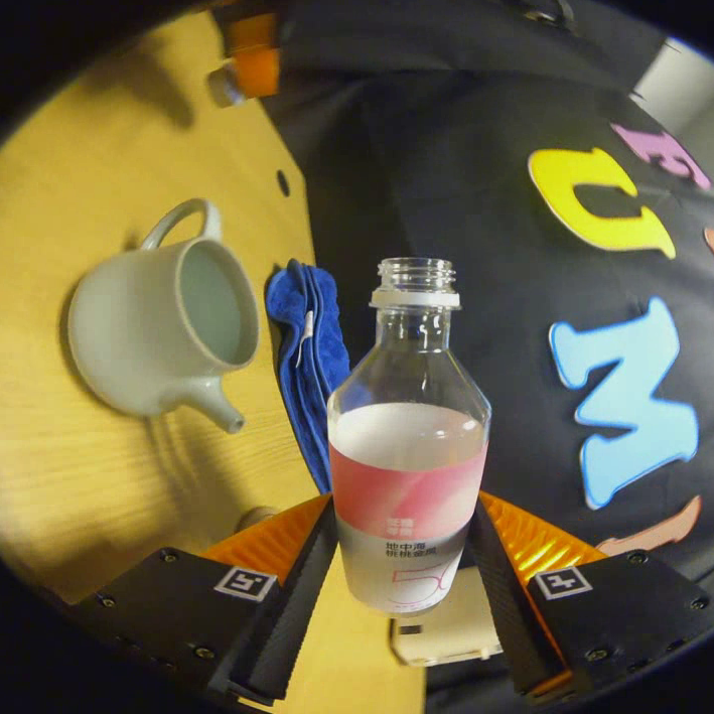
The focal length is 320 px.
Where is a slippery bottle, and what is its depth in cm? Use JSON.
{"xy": [407, 405], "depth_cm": 9.6}
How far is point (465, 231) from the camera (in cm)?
51.9
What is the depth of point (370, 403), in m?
0.10
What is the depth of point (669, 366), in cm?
46.4
